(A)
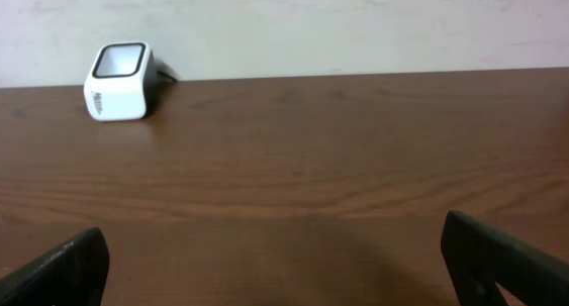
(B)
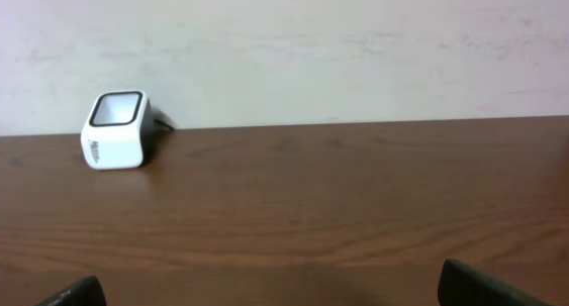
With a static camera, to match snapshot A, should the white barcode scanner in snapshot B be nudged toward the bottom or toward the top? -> toward the top
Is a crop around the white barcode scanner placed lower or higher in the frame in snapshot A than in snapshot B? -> higher
